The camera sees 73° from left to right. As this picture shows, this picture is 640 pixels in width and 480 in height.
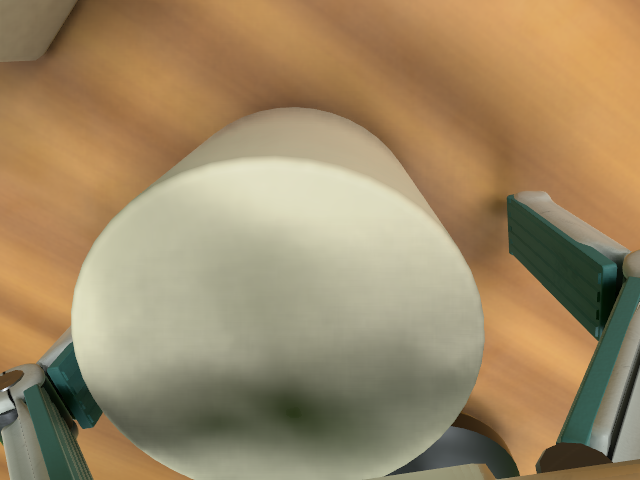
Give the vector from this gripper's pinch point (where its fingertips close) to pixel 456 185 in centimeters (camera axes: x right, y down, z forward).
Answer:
(5.4, -3.0, 0.2)

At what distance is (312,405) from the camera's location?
10.4 centimetres

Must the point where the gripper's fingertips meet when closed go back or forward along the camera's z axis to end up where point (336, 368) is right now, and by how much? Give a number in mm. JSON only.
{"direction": "back", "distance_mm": 73}

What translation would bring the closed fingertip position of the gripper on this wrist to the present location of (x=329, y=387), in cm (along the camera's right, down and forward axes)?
(0.1, 2.7, -7.1)

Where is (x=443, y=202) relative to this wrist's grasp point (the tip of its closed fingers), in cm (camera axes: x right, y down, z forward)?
(5.0, -2.4, 0.5)

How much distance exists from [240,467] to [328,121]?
103 millimetres

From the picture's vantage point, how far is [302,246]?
8.7 cm

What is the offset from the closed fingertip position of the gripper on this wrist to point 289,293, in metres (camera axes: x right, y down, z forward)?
(-0.008, 0.003, -0.081)

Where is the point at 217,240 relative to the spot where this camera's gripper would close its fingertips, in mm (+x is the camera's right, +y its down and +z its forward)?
(-22, -8, -86)

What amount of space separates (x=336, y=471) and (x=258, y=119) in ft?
0.341

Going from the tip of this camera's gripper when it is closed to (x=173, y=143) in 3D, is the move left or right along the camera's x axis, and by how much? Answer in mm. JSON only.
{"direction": "left", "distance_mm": 58}

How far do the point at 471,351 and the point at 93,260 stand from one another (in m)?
0.088

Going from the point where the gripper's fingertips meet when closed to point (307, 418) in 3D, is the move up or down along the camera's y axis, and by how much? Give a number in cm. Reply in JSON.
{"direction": "down", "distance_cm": 3.6}

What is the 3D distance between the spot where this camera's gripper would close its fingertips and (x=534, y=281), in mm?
98

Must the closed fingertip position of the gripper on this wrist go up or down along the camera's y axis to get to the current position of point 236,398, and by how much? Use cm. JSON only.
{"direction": "down", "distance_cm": 3.0}

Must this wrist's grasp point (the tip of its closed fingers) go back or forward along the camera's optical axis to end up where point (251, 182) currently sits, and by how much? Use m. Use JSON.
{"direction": "back", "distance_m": 0.088}

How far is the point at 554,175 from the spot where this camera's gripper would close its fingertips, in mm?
99

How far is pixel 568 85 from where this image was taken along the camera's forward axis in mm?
159

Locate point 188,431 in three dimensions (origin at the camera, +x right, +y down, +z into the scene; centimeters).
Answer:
(-3.3, 4.8, 10.8)

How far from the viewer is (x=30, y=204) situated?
178 mm
